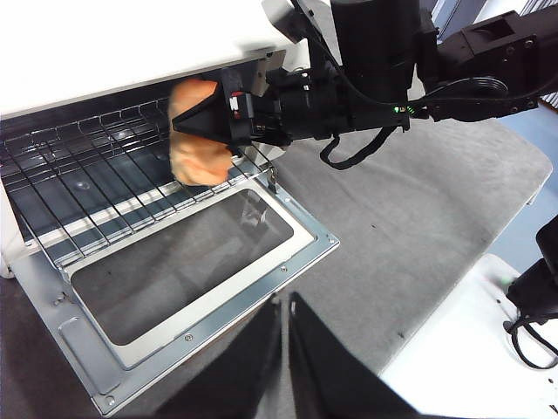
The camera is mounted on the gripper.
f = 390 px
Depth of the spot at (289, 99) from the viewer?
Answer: approx. 336mm
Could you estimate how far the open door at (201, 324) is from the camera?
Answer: approx. 360mm
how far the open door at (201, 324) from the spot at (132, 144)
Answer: approx. 265mm
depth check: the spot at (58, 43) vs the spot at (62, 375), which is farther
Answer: the spot at (62, 375)
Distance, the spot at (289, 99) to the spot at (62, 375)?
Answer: approx. 306mm
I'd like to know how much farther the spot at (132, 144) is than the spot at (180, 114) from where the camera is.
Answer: approx. 149mm
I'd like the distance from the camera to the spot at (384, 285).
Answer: approx. 501mm
